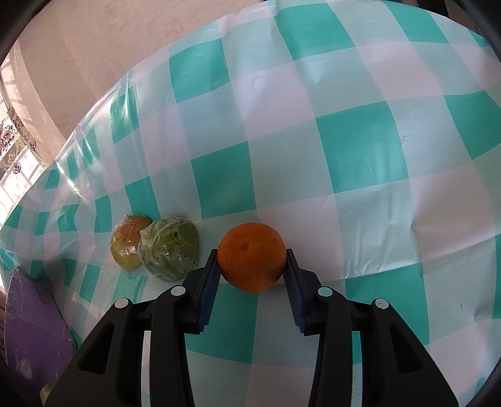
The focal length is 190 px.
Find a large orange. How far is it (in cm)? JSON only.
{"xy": [251, 250], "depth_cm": 10.1}
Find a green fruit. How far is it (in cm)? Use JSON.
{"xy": [167, 249], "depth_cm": 13.9}
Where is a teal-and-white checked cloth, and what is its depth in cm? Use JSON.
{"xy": [347, 125], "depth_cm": 11.4}
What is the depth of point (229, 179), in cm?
15.8
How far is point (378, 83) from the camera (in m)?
0.10
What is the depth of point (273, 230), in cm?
11.1
